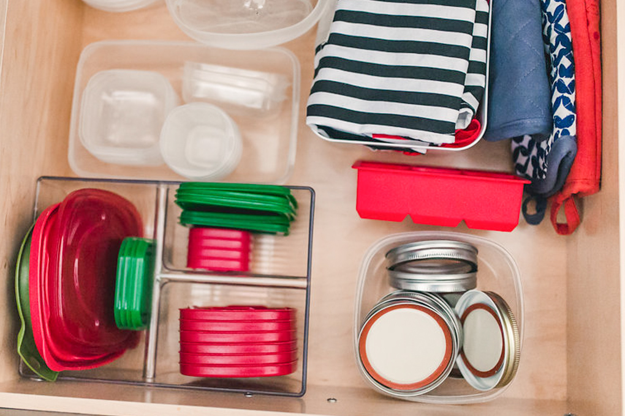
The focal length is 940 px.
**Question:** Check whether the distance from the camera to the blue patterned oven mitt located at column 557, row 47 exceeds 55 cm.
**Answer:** Yes

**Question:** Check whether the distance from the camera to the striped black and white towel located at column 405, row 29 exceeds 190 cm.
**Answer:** No

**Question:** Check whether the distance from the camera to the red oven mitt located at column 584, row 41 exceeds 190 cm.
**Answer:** No

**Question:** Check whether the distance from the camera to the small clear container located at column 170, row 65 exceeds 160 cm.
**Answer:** No

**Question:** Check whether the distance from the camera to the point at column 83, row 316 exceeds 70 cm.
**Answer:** Yes

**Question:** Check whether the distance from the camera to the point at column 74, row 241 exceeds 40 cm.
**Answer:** Yes

